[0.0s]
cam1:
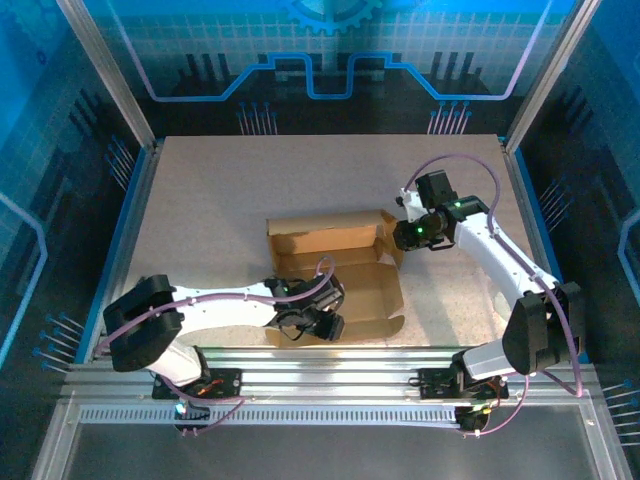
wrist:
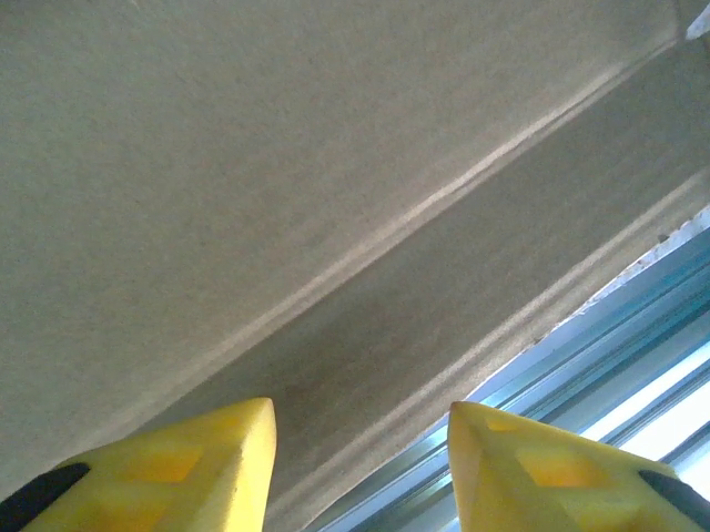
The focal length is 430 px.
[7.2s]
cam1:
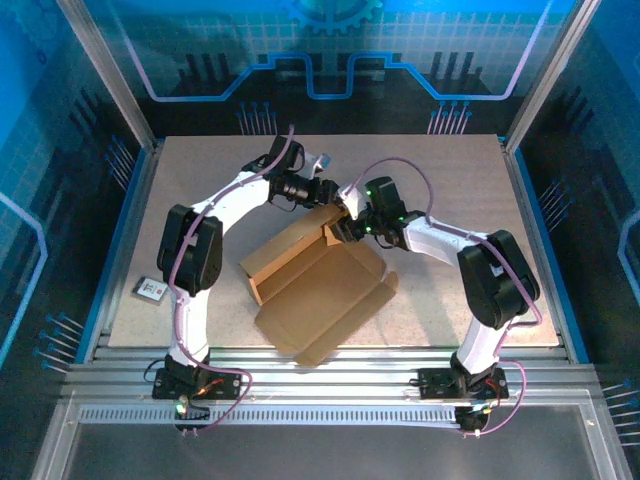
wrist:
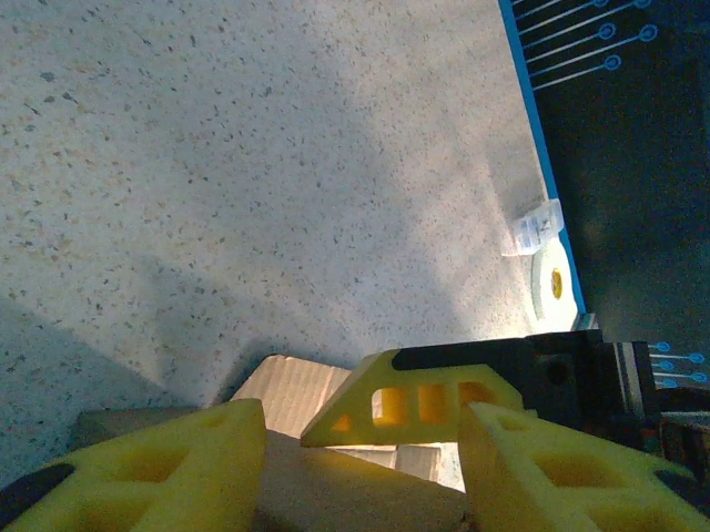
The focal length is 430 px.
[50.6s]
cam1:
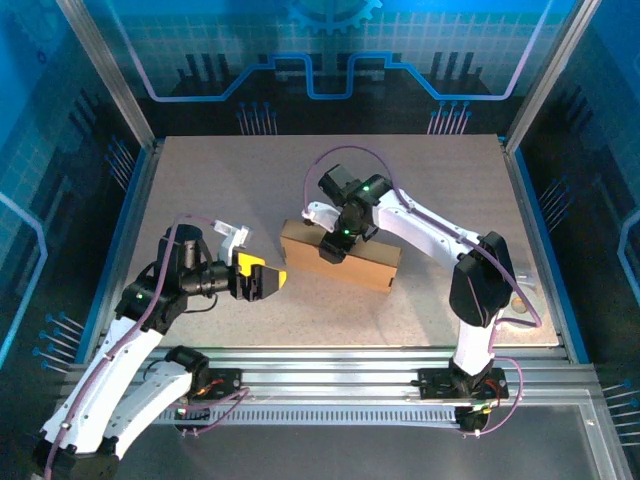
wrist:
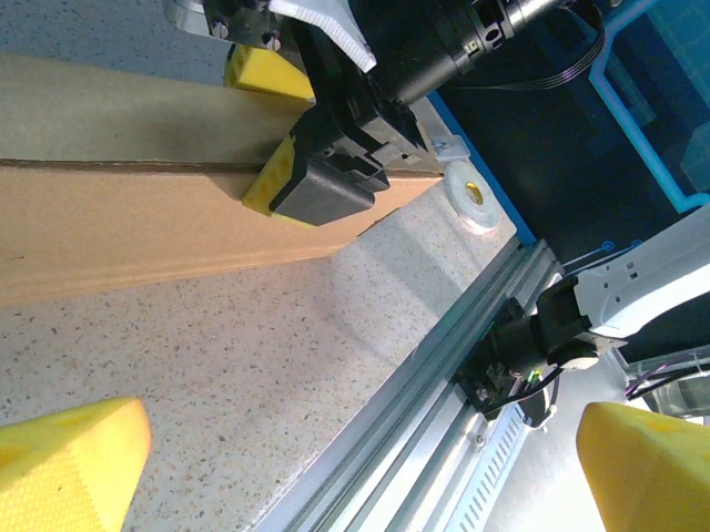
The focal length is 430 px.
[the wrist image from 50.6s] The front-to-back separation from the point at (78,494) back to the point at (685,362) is 628 mm.
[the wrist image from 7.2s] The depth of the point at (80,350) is 170 mm.
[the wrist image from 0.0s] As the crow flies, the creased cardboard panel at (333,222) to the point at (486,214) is 46 mm.
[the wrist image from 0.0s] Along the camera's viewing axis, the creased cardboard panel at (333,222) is 111 mm out.
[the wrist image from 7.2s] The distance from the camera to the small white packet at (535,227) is 494 mm.
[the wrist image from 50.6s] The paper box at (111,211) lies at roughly 198 mm from the camera.
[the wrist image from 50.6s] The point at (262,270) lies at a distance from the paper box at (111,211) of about 195 mm.
